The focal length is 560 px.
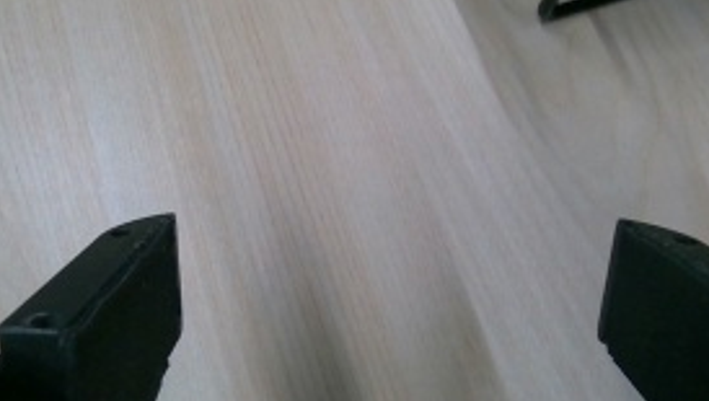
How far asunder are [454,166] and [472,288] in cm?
3.3

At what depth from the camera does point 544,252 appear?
0.148 metres

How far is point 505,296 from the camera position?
5.68 inches

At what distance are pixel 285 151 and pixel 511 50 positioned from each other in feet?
0.234

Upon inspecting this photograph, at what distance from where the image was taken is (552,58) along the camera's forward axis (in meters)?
0.164

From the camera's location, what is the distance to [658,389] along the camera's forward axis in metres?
0.078

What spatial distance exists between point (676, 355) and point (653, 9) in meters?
0.131

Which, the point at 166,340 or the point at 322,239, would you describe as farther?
the point at 322,239

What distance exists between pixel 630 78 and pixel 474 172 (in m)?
0.054

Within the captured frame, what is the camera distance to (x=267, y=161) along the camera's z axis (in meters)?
0.152

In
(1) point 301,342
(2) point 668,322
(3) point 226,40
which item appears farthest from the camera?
(3) point 226,40

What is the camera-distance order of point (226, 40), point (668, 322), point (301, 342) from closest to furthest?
point (668, 322), point (301, 342), point (226, 40)

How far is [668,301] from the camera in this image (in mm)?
74

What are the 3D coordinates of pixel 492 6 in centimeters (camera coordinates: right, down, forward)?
(4.1, -5.8, 16.8)

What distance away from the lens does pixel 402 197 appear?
150 millimetres

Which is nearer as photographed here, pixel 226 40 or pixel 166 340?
pixel 166 340

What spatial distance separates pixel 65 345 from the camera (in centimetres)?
6.1

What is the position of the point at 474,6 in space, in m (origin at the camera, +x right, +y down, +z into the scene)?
(0.035, -0.057, 0.168)

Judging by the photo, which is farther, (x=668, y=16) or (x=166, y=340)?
(x=668, y=16)

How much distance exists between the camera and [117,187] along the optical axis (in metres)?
0.148

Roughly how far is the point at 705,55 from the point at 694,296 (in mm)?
125

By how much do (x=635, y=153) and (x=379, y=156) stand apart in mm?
70

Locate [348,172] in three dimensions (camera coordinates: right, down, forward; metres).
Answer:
(-0.002, -0.008, 0.152)
